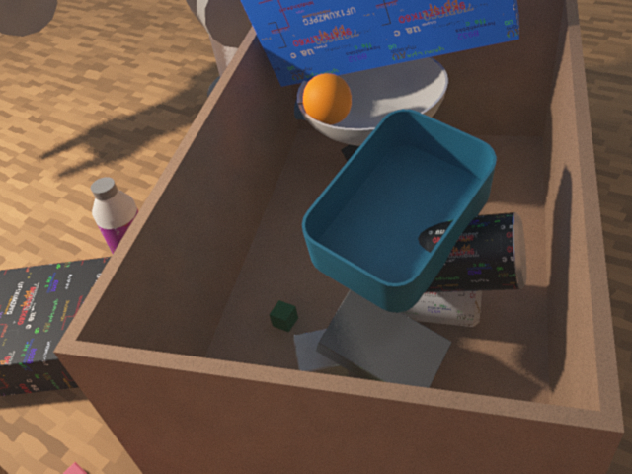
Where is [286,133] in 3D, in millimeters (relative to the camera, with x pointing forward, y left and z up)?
(960, 45, 158)

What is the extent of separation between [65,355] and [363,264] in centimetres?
27.5

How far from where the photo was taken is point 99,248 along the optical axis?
88.3 cm

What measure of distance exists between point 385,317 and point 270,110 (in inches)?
15.15

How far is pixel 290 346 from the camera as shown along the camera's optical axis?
0.719 metres

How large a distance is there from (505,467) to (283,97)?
0.640m

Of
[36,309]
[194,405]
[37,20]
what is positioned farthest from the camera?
[37,20]

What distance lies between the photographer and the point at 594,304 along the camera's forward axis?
1.463 ft

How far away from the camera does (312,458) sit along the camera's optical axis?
0.508 metres

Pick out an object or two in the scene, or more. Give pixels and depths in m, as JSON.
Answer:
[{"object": "block", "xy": [283, 316], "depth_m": 0.722}, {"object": "box", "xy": [382, 344], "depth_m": 0.613}, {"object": "bin", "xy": [397, 206], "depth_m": 0.627}, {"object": "can", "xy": [481, 255], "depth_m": 0.579}]

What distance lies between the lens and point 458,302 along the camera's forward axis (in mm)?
659

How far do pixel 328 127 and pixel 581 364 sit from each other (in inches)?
15.71

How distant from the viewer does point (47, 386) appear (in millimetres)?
715

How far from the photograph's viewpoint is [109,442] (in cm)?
66.5

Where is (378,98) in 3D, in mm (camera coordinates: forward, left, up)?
(859, -86, 190)

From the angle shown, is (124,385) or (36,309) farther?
(36,309)

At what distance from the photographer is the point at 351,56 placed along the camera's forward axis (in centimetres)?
78.4

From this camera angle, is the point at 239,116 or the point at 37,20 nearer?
the point at 239,116
